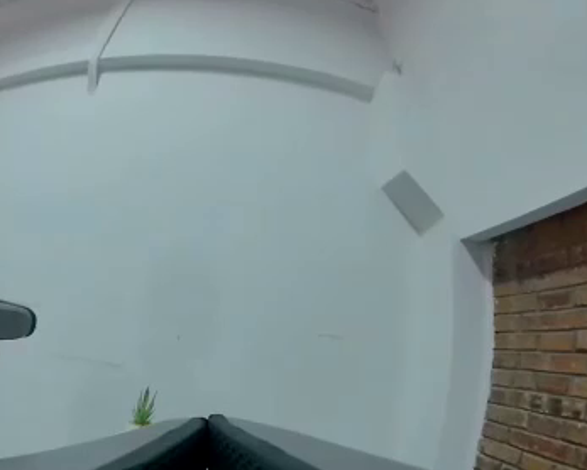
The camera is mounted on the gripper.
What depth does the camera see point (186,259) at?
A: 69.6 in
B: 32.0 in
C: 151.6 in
B
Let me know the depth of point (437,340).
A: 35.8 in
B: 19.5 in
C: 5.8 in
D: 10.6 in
A
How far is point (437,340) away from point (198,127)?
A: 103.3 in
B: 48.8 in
B
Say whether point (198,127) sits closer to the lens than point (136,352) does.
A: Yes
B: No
B
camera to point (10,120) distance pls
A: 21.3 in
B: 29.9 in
B
